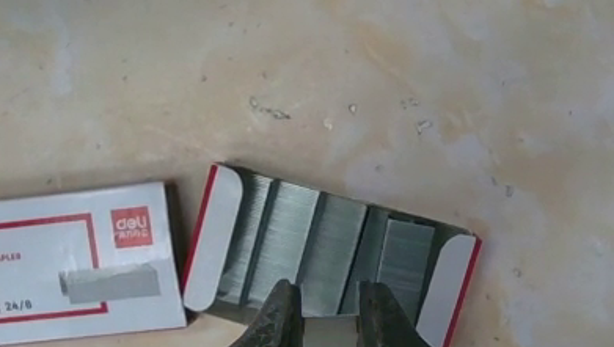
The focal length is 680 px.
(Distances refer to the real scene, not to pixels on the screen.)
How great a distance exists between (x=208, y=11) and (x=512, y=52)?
8.0 centimetres

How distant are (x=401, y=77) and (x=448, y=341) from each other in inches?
2.75

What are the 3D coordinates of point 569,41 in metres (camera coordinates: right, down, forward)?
(0.068, -0.034, 0.171)

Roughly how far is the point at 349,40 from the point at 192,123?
0.047m

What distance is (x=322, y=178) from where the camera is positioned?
0.182 metres

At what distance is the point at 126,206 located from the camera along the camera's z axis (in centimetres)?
17.6

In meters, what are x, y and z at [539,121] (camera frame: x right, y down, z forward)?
(0.061, -0.013, 0.174)

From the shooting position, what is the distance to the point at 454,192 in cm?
17.8

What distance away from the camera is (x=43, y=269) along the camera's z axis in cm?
18.0

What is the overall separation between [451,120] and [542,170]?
0.090 feet

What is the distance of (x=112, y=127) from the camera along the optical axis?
0.613 feet

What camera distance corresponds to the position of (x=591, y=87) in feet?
0.563

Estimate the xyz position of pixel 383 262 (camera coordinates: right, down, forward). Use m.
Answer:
(0.020, 0.023, 0.173)

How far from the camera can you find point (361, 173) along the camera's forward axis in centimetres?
18.0

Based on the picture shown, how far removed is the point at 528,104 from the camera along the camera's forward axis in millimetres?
174

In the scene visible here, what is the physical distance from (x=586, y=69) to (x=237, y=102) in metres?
0.091

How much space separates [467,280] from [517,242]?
1.9cm

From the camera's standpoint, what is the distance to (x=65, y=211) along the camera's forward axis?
0.585 ft
